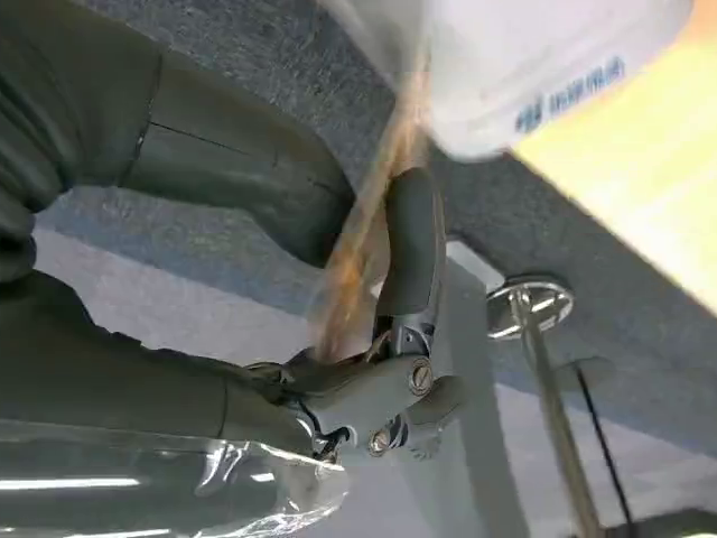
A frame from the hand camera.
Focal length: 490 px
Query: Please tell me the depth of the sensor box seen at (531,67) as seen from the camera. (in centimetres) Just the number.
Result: 14.9
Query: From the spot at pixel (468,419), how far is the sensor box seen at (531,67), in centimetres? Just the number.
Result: 108.0
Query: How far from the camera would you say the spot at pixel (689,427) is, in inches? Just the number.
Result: 106.7
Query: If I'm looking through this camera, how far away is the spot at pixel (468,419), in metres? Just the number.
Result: 1.125
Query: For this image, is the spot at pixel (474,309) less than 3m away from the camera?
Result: yes
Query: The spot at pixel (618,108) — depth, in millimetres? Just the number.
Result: 191
